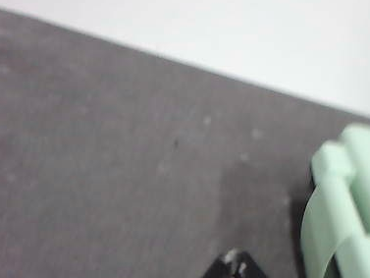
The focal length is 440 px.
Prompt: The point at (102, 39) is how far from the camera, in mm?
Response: Its depth is about 719 millimeters.

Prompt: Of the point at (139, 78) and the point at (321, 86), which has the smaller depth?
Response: The point at (139, 78).

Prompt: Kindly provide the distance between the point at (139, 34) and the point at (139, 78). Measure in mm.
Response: Somewhere around 126 millimeters.

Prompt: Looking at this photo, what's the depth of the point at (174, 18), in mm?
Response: 696 millimeters, roughly.

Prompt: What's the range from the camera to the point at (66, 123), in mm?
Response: Approximately 457 millimeters.

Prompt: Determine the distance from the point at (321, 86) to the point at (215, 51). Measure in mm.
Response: Best guess: 181 millimeters.

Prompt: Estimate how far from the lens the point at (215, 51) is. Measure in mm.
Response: About 710 millimeters from the camera.

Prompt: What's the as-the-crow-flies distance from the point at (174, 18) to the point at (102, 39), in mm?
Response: Best guess: 117 millimeters.

